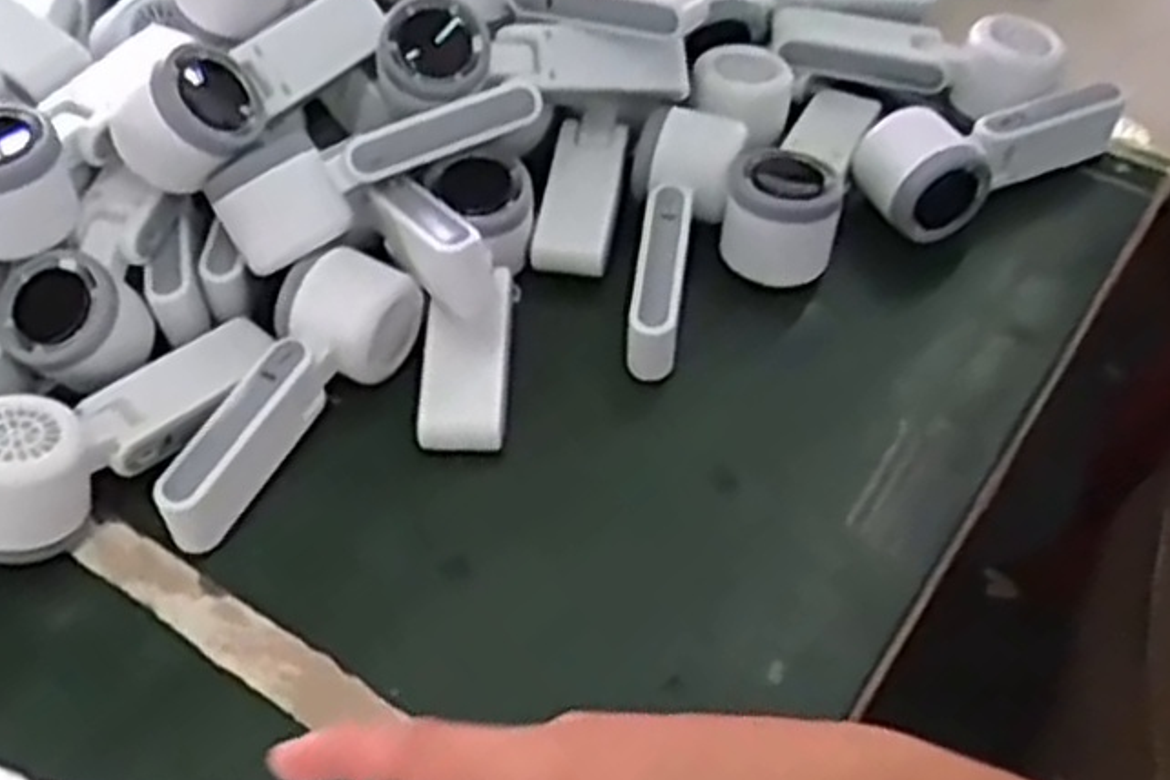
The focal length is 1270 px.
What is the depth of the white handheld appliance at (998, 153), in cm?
71.5
